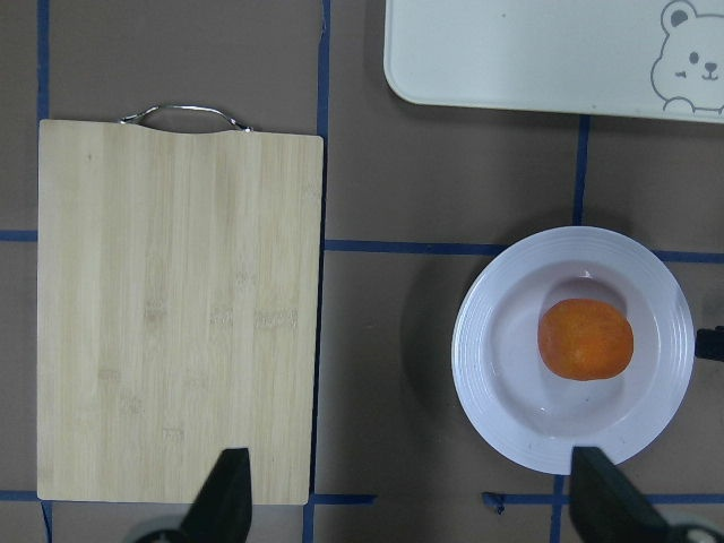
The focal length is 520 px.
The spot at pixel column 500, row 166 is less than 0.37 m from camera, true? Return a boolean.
False
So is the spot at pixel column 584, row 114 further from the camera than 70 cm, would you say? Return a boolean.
False
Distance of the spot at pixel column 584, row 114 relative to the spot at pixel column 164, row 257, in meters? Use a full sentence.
Between the spot at pixel column 164, row 257 and the spot at pixel column 584, row 114, the distance is 0.401 m.
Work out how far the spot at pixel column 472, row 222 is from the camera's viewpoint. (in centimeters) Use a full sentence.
The spot at pixel column 472, row 222 lies at roughly 48.5 cm from the camera.
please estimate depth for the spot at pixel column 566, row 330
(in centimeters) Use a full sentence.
The spot at pixel column 566, row 330 sits 43.8 cm from the camera.
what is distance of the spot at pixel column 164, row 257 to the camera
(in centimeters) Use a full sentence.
The spot at pixel column 164, row 257 appears at a camera distance of 45.7 cm.
